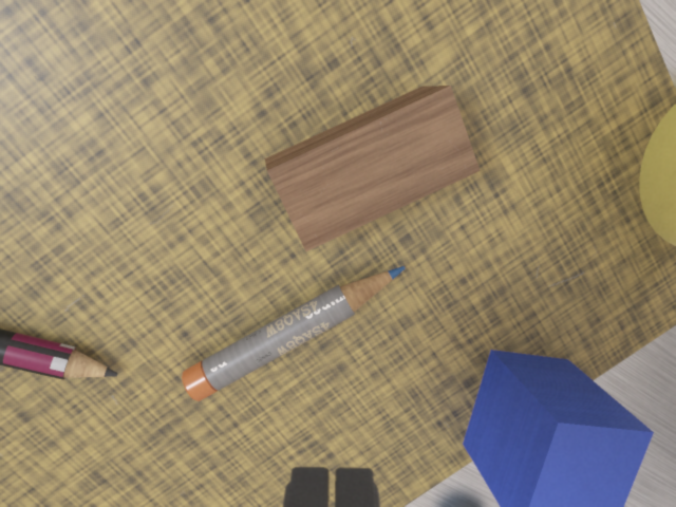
Not the pixel distance, the real one: how far is the block at 373,164 from the marker at 282,335, in centimetres? A rough figure will do. Say it as you would aloud.
Answer:
nine centimetres
Say which is more distant from the camera: the block at 373,164 or the marker at 282,335.
Answer:
the marker
What's the distance from my viewpoint to pixel 130,289, in centimetres? A rough figure will do. Say it as you would aloud.
Answer:
twenty-five centimetres
Is pixel 264,402 less than 50 centimetres away from where the picture was taken?
Answer:
yep
Find the depth of pixel 485,240. (Unit: centimetres) A rough figure will do. Say it as you would aloud.
Answer:
twenty-seven centimetres
I want to know how far pixel 385,59 is from the camera. (Unit: centimetres) A rough figure will do. Say it as you would aloud.
Answer:
twenty-four centimetres
